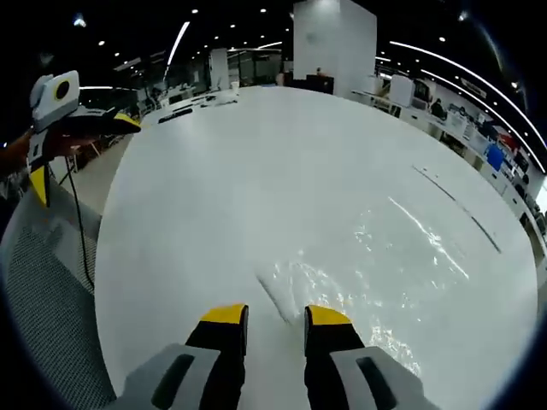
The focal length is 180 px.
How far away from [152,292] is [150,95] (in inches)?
215.02

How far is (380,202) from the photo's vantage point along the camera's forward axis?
215 mm

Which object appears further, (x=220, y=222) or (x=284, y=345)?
(x=220, y=222)

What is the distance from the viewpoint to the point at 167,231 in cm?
18.3

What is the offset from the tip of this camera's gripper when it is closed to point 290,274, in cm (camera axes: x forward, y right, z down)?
(2.2, 0.2, -0.7)

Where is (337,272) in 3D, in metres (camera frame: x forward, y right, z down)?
(0.150, 0.056, 0.048)

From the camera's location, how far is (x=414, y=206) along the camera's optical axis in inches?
8.32

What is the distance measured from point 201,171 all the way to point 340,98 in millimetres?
1071

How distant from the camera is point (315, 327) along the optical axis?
0.074 metres

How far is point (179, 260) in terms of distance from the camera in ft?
0.516

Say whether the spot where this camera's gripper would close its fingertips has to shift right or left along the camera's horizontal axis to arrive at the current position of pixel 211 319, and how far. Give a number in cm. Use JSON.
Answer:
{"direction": "left", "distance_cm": 4.5}

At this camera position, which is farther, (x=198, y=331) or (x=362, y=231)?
(x=362, y=231)

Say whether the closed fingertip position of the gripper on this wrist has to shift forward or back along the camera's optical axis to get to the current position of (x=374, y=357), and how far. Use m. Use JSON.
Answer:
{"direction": "back", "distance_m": 0.084}

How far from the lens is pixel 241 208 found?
0.206 m

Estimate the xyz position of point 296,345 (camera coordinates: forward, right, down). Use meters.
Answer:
(0.108, 0.016, 0.093)

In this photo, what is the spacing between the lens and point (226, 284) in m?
0.143

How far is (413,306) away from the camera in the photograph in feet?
0.384

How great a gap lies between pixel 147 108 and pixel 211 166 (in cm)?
524.6

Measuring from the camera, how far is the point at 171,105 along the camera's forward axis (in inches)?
37.23

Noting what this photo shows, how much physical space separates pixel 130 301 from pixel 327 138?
0.439m

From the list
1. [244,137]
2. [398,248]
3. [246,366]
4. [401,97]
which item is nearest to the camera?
[246,366]

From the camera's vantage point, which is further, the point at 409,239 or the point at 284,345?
the point at 409,239

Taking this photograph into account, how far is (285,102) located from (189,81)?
512.5 cm

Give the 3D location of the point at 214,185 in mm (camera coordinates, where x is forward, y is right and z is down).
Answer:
(238, -84, -46)

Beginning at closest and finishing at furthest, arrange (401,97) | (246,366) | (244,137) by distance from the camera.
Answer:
(246,366) < (244,137) < (401,97)

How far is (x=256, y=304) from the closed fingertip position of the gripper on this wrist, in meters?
0.029

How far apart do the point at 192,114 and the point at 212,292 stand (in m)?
0.730
